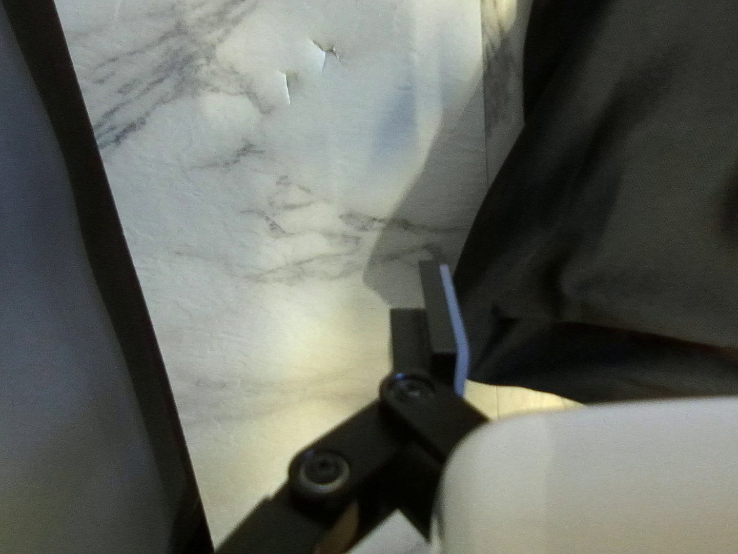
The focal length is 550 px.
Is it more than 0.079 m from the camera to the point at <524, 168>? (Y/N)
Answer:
Y
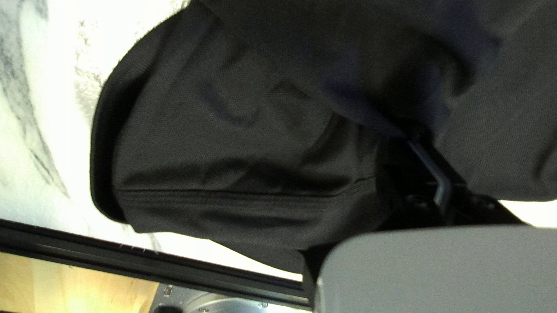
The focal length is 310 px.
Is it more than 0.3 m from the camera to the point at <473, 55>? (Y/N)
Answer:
N
